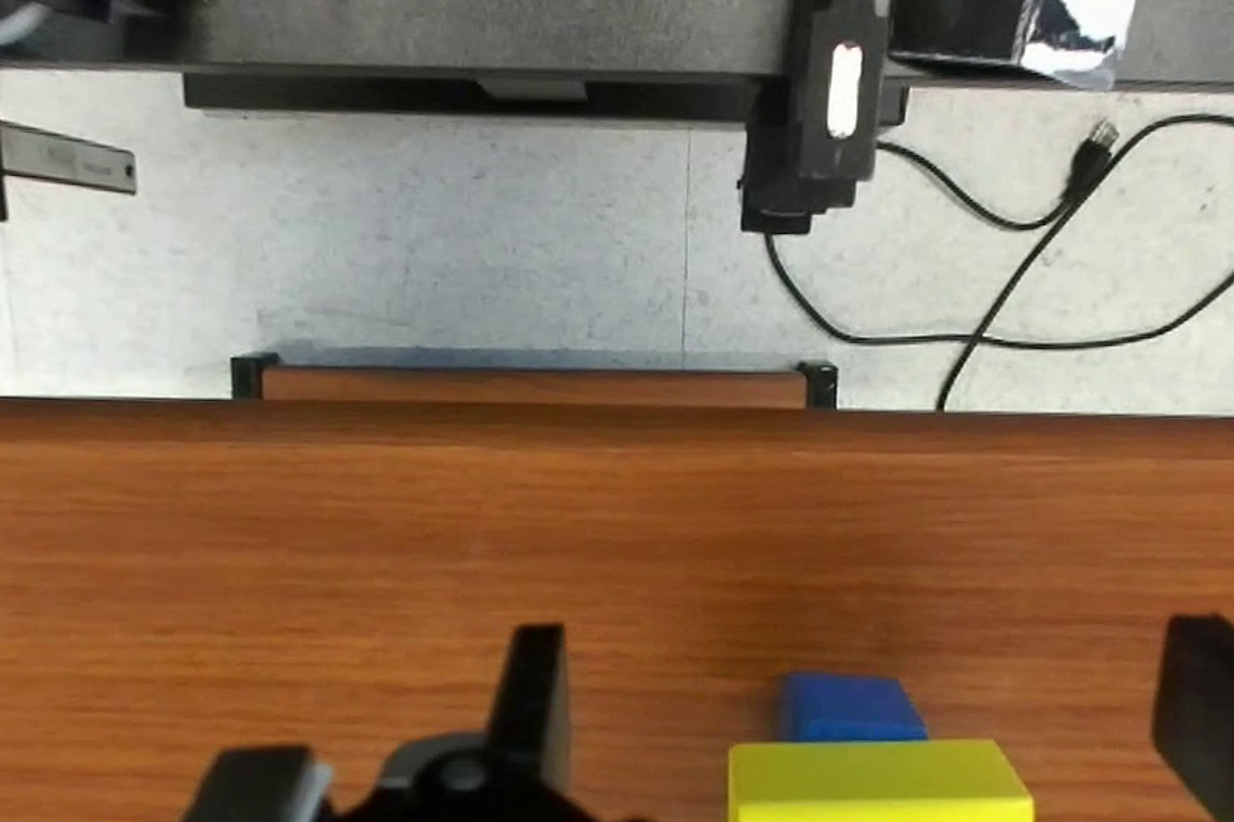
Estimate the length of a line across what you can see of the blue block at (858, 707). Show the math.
True span ~ 3.3 cm
Edge pixels: (779, 707), (915, 707)
Span in pixels = 915 - 779 = 136 px
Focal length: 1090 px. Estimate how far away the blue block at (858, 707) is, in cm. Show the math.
Distance from the camera = focal length * true span / span in pixels = 1090 * 3.3 / 136 = 26.4 cm
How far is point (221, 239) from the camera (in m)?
0.989
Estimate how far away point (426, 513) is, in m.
0.269
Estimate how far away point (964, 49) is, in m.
0.246
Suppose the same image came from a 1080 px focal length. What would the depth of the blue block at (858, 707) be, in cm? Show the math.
Distance from the camera = focal length * true span / span in pixels = 1080 * 3.3 / 136 = 26.2 cm
